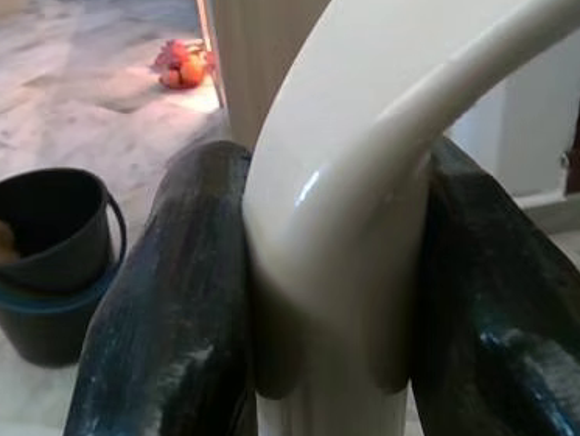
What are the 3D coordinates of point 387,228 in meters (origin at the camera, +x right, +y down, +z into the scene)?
(0.009, 0.001, 0.062)

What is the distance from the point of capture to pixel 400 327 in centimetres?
7.3

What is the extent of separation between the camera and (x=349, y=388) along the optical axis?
76 mm

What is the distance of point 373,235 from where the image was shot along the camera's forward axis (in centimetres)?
6.2

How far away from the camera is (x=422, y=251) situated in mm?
70

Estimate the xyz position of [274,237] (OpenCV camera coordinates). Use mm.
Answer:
(-2, 2, 65)

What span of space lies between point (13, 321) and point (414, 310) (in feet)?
3.506

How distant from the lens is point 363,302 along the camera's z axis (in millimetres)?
66

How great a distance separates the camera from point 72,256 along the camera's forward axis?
0.990 metres

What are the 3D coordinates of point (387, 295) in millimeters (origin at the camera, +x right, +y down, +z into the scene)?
(10, 8, 68)

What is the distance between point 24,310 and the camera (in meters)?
0.985

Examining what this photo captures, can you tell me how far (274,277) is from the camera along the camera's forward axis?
0.067m

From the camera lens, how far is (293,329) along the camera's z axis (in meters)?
0.070
